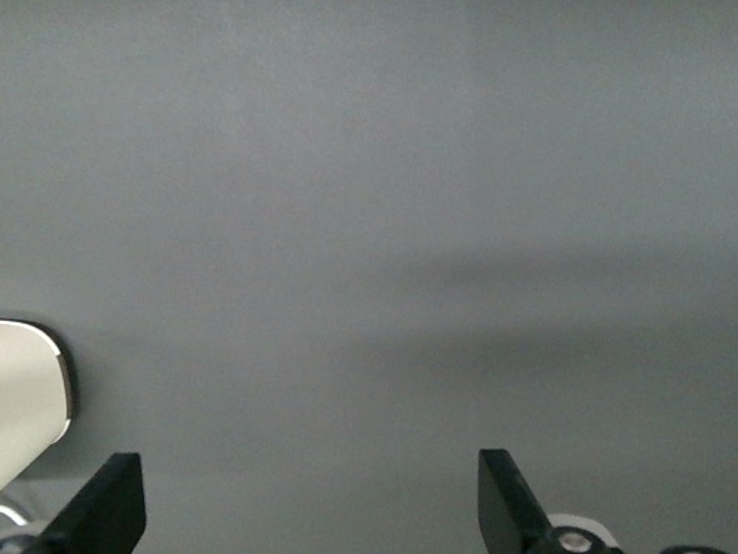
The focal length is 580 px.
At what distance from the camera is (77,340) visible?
0.559 m

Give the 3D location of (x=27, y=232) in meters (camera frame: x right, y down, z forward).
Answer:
(-0.326, -0.042, 0.534)

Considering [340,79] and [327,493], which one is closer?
[340,79]

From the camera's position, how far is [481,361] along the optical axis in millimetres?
558

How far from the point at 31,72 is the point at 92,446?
0.371 meters

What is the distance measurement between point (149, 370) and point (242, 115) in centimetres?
26.7

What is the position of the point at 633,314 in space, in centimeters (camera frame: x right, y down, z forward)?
(24.7, 3.5, 54.5)

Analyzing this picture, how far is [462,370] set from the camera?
0.561m

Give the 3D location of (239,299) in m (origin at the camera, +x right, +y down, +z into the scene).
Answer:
(-0.124, 0.021, 0.547)

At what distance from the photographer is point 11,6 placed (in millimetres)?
485

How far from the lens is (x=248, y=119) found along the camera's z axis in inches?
19.93

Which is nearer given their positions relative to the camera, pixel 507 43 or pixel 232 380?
pixel 507 43

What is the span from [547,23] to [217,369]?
43.4 cm

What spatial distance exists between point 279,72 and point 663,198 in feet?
1.171

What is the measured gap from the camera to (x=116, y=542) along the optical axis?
0.437 ft

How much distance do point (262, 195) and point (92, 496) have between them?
419 mm

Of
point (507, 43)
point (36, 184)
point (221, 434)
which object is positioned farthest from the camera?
point (221, 434)

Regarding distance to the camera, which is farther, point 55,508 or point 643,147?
point 55,508

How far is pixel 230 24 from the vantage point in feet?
1.598

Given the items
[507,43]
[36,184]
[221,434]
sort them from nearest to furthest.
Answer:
[507,43]
[36,184]
[221,434]

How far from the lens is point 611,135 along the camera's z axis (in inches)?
19.92

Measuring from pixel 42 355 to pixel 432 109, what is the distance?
42.9cm

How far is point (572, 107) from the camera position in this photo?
50.1 centimetres
